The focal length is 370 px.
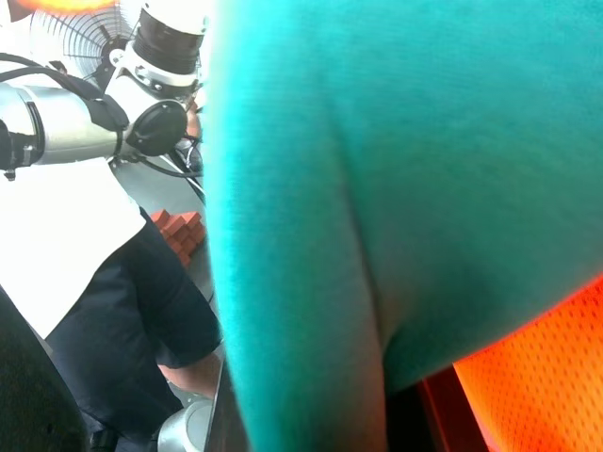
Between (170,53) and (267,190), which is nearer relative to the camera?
(267,190)

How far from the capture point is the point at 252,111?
0.050m

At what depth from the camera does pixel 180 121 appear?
35.5 centimetres

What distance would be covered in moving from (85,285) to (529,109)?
0.543 m

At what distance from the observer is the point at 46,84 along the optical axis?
0.279 m

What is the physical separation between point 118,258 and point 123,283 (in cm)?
4.1

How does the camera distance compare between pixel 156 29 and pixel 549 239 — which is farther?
pixel 156 29

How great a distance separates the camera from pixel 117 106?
0.318 meters

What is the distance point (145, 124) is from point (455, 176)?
13.30 inches

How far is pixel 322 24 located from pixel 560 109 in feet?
0.110

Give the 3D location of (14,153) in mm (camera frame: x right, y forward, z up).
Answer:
(-199, 259, 51)

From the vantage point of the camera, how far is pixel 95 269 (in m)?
0.486

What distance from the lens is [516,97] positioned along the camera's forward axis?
0.049 meters

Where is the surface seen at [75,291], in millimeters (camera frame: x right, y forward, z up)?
(-287, 479, -86)

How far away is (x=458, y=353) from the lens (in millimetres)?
62

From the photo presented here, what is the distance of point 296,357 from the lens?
0.177 feet

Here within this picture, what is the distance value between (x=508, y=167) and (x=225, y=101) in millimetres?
40

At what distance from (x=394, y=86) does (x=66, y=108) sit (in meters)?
0.309

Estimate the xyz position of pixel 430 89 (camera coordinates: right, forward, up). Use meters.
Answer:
(0.018, 0.049, 0.018)

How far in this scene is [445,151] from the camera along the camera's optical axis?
0.166 feet

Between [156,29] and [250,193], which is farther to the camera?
[156,29]
